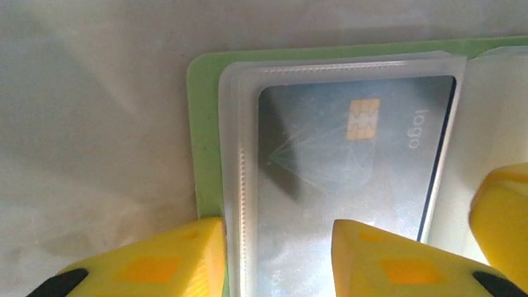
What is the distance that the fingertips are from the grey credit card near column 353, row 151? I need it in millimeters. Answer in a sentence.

The gap between the jaw tips and the grey credit card near column 353, row 151 is about 32 millimeters.

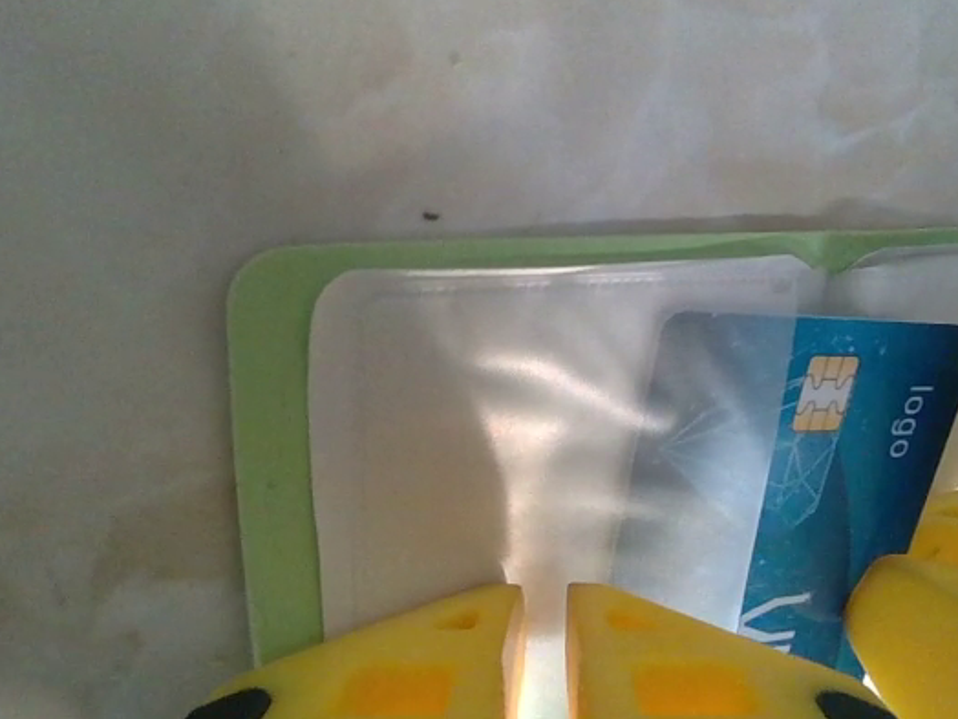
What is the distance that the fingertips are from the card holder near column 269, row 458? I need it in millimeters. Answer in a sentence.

The gap between the jaw tips and the card holder near column 269, row 458 is about 43 millimeters.

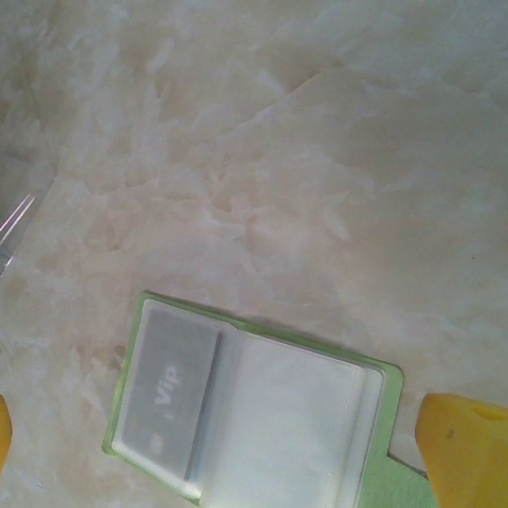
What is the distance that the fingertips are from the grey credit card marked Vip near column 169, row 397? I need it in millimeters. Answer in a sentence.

The gap between the jaw tips and the grey credit card marked Vip near column 169, row 397 is about 155 millimeters.

